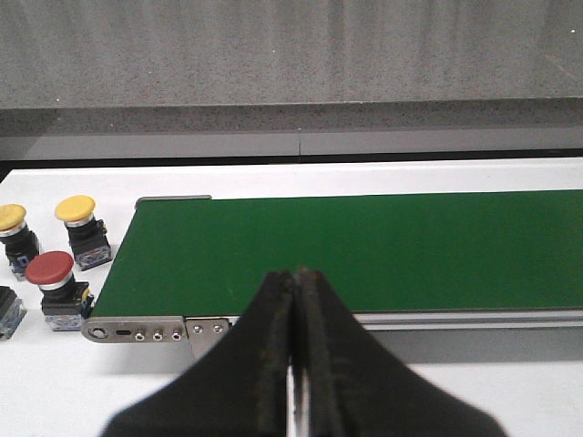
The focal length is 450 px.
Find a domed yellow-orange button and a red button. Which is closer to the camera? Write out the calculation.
Domed yellow-orange button: at (76, 208), depth: about 45.2 cm
Red button: at (49, 268), depth: about 38.6 cm
Depths: 38.6 < 45.2
Closer: red button
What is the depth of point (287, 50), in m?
0.732
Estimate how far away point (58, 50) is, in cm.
75.0
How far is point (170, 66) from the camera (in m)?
0.685
